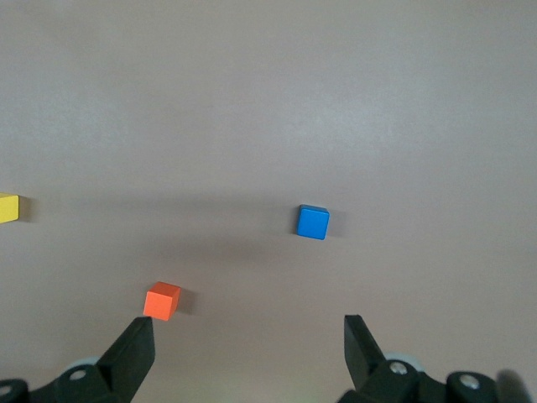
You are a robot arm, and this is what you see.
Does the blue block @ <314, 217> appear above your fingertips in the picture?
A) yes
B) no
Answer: A
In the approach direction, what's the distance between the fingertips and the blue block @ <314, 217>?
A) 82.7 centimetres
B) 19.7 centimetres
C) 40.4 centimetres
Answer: C
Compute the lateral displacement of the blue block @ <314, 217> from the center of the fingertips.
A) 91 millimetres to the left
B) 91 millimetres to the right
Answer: B
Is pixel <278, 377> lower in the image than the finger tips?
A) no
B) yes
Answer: B
